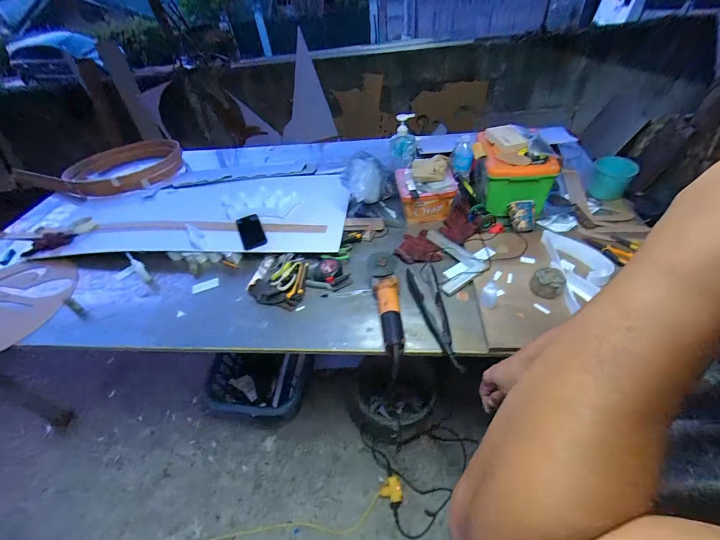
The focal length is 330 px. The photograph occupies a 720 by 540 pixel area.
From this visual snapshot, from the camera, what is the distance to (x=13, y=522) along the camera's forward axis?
1.33 metres

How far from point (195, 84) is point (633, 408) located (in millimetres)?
2493

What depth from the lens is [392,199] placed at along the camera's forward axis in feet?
4.07

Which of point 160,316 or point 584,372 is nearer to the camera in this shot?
point 584,372

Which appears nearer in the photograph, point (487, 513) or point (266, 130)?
point (487, 513)

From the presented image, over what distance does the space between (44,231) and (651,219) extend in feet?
8.55

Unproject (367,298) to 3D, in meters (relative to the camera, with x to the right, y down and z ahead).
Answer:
(0.021, 0.080, 0.943)

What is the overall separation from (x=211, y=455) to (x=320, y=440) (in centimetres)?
45.7

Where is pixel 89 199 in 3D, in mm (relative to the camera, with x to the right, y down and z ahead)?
(-1185, -311, 1454)

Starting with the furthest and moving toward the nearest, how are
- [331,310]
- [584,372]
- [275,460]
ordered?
[275,460], [331,310], [584,372]

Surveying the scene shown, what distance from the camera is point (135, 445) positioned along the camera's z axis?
144.7 centimetres

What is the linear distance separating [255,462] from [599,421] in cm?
146.7

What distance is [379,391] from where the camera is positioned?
4.730 ft

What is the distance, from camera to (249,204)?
1.21 metres

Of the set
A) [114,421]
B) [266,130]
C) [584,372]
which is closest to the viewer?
[584,372]

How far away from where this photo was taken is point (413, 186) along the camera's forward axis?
1.07 m

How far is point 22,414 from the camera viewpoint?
143.0 cm

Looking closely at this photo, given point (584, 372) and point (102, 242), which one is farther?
point (102, 242)

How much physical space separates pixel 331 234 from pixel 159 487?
4.017 ft

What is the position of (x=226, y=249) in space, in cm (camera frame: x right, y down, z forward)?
(-43.1, -6.6, 107.3)

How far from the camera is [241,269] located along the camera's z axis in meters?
1.07

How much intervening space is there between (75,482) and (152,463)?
0.34 m

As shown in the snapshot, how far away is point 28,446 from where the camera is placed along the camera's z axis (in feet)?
4.70
